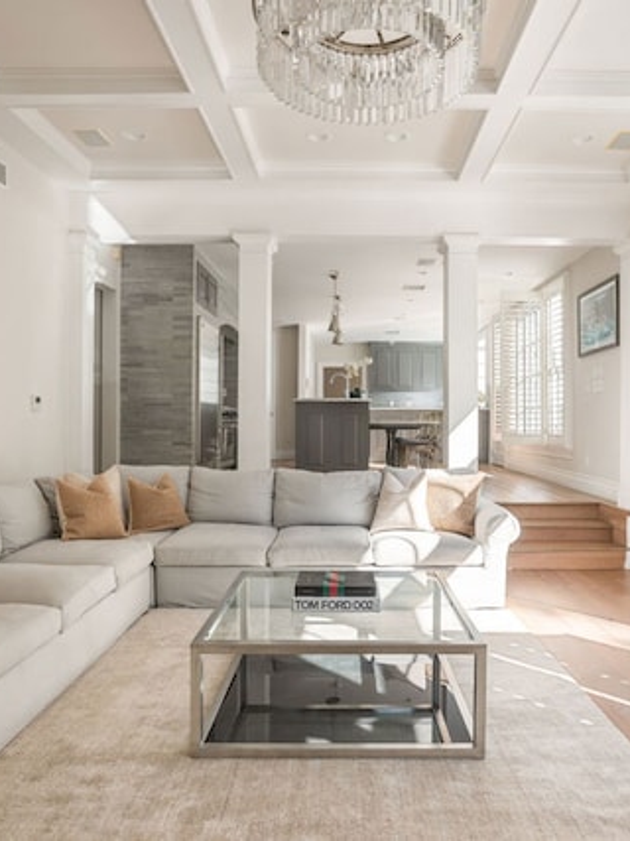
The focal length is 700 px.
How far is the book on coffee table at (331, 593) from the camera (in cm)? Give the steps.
Endpoints: (293, 592), (378, 592)
True size ≈ 37.5 cm
Size in the image = 378 - 293 = 85 px
Distance = focal length * true size / size in the image = 700 * 37.5 / 85 = 308.8 cm
